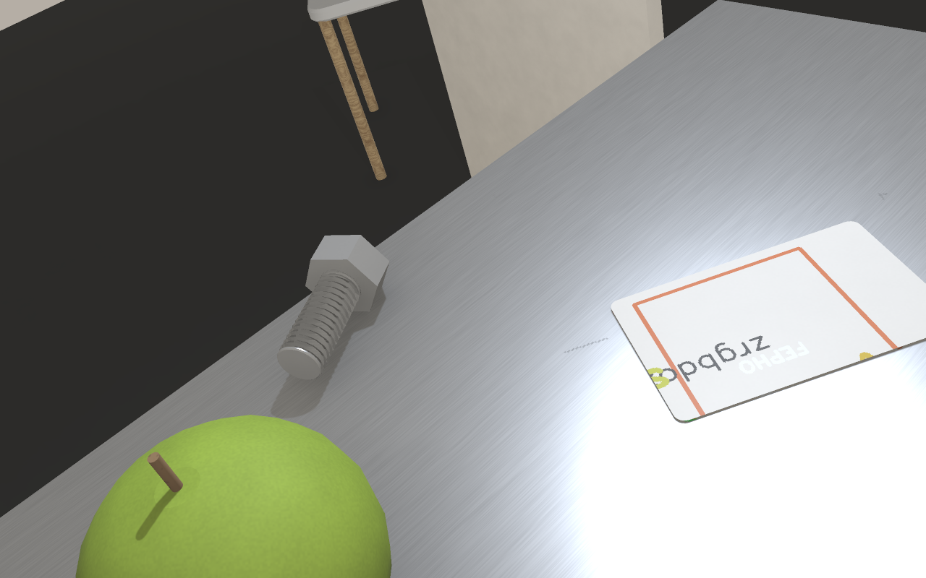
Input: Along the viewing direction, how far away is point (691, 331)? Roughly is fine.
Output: 25cm.
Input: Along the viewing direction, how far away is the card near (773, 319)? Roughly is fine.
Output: 24cm.
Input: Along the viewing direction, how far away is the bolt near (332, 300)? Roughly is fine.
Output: 27cm.
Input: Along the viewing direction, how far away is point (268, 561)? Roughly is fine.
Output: 16cm.
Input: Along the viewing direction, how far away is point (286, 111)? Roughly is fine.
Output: 251cm.
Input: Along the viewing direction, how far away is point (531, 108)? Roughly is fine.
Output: 159cm.
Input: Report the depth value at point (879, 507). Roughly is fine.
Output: 19cm.
